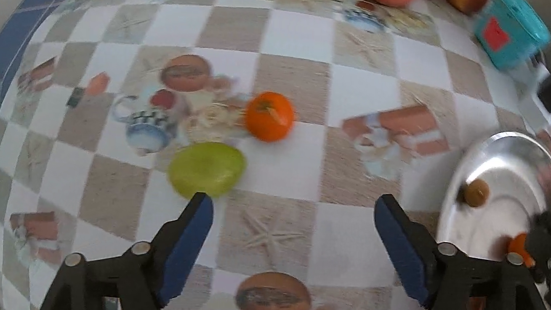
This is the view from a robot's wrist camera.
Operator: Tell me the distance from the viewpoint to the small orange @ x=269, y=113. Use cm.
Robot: 17.6 cm
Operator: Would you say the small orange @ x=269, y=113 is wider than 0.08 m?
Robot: No
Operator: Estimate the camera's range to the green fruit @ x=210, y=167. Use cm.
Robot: 15.7 cm
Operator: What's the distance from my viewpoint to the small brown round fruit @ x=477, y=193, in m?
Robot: 0.171 m
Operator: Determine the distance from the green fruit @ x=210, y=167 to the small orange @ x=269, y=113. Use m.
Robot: 0.053 m
